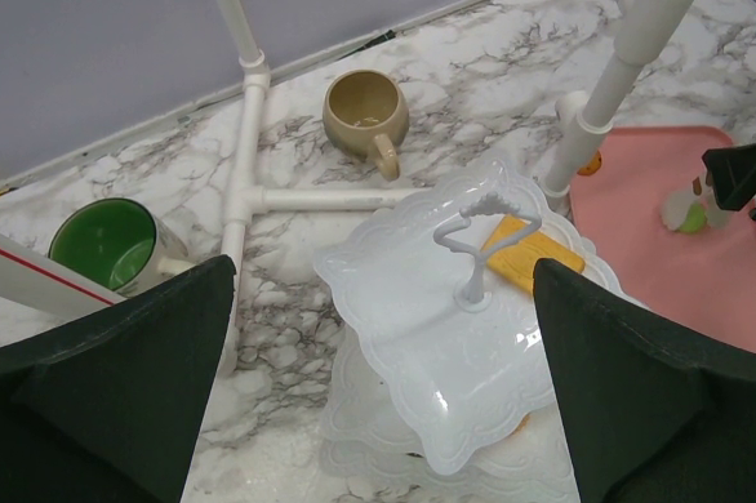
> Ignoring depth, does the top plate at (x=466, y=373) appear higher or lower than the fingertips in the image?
lower
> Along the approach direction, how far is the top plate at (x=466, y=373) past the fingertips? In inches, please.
1.1 in
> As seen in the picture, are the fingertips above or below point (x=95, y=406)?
above
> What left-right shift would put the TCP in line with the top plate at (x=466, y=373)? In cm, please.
right: 4.1 cm
